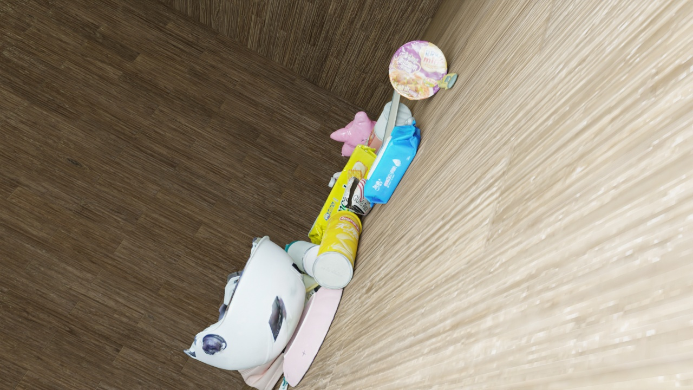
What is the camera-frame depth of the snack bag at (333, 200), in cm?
112.3
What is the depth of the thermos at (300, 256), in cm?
109.9
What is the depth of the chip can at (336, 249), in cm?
91.7
